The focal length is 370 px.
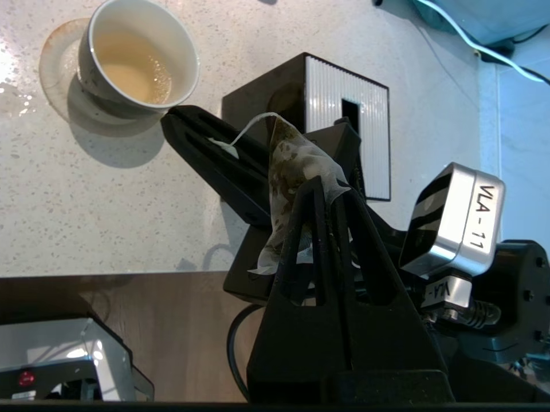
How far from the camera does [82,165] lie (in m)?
0.371

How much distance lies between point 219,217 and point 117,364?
73.4 centimetres

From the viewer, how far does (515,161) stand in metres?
0.862

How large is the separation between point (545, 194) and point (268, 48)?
2.319ft

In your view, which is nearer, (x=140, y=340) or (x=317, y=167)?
(x=317, y=167)

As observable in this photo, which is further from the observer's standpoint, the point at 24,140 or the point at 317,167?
the point at 24,140

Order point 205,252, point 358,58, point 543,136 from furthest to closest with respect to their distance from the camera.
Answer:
point 543,136
point 358,58
point 205,252

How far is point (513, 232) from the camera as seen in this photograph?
85.3cm

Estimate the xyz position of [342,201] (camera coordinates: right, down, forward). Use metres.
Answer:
(0.023, -0.001, 0.125)

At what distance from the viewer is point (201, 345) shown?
136.7 cm

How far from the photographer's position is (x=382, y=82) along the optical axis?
679 millimetres

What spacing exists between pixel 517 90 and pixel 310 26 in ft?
1.969

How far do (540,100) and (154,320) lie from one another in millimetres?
1265

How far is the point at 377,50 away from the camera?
671 mm

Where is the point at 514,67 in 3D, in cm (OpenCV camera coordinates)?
(53.4, -30.9, 80.6)

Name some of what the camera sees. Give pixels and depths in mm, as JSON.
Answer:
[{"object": "wet tea bag", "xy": [285, 166], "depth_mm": 155}]

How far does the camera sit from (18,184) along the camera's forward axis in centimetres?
33.9

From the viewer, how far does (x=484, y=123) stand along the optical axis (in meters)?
0.911
